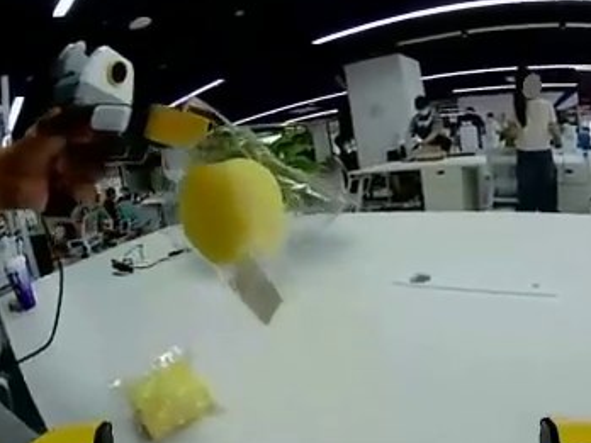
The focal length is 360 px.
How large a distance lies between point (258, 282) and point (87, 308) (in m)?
0.804

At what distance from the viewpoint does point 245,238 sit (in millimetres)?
238

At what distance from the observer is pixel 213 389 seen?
0.402m

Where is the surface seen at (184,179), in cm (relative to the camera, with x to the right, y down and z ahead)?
(-8.3, -3.3, 25.7)

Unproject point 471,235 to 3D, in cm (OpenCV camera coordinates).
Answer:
(44.1, 2.5, 82.7)

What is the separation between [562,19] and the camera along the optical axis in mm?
3252

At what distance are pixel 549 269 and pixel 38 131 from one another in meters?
0.769

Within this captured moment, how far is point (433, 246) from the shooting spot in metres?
0.786

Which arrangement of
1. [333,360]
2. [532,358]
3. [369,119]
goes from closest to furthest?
1. [532,358]
2. [333,360]
3. [369,119]

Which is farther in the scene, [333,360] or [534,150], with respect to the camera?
[534,150]

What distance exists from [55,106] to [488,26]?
532.7cm

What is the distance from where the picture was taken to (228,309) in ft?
2.126

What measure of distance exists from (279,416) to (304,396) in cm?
4.0

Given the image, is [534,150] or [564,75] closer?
[534,150]

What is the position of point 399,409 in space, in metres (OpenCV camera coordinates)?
(0.102, 0.185, 0.306)

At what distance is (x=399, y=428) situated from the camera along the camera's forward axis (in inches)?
11.06

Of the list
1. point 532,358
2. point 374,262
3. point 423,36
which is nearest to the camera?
point 532,358

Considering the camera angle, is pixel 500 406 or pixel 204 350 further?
pixel 204 350

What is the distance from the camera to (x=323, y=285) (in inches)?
26.83

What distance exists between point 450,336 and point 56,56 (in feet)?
1.830

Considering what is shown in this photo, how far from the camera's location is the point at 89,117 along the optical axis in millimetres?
246

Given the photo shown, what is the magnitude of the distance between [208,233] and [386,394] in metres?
0.250

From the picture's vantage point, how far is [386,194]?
13.554ft
